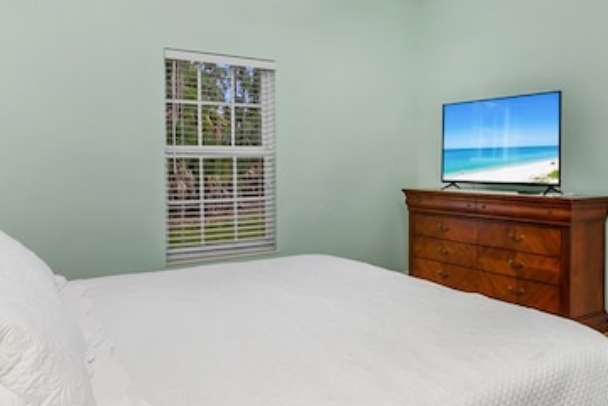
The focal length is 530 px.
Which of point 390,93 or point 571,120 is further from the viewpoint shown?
point 390,93

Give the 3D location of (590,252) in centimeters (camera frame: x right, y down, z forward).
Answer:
(190, 33, 335)

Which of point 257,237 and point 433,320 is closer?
point 433,320

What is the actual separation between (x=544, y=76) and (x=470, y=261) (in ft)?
4.96

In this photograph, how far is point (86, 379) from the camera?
4.03 feet

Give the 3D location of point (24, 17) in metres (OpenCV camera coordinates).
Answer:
(-1.70, -1.16, 3.48)

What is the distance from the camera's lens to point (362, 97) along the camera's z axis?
470 cm

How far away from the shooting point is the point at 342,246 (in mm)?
4701

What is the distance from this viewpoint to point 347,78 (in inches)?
181

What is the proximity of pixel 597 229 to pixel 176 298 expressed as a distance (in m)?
2.71

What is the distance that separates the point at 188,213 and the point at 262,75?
1220 millimetres

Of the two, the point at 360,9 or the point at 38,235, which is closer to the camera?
the point at 38,235

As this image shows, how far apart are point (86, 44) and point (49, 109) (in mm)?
478

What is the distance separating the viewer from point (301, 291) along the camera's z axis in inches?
90.4

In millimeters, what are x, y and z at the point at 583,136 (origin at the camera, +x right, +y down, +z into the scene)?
(2005, -475, 3562)

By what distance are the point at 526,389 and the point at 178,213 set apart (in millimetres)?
3089

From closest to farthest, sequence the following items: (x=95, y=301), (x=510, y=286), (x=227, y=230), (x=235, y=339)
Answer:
(x=235, y=339), (x=95, y=301), (x=510, y=286), (x=227, y=230)

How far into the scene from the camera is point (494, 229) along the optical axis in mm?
3677

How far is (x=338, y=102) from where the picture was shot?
458cm

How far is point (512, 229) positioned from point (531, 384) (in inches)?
90.2

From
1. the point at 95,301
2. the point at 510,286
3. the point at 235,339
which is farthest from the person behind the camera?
the point at 510,286

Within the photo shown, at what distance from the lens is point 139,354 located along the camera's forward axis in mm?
1661

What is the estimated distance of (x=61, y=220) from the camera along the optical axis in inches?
145
